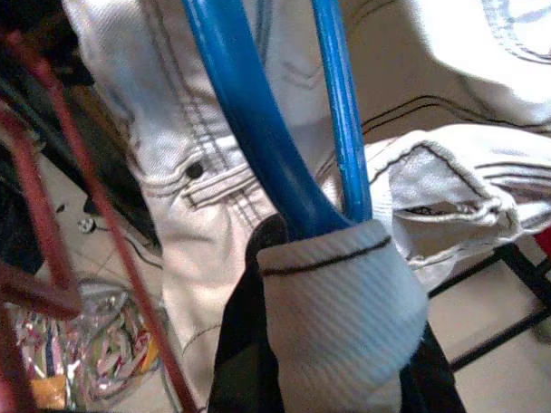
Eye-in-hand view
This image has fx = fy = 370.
<question>Please tell me the depth of pixel (364, 205) as seen from the camera. Answer in mm. A rough figure will do. Write numbers in words.</question>
<answer>sixty-seven millimetres</answer>
<question>how far away is pixel (44, 334) from the camera in this shot
Answer in mm. A rough figure will do. Write numbers in words.</question>
<answer>eight hundred fifteen millimetres</answer>
<question>Which one is less deep in the scene, pixel (101, 276) or pixel (217, 161)?</question>
<answer>pixel (217, 161)</answer>
<question>Is pixel (384, 303) nearer the camera than pixel (494, 346), or is it the reverse?</question>
<answer>pixel (384, 303)</answer>
<question>Estimate the distance from the camera to pixel (134, 395). Answer in mm. A rough figure will do. Write numbers in words.</question>
<answer>eight hundred eighty millimetres</answer>
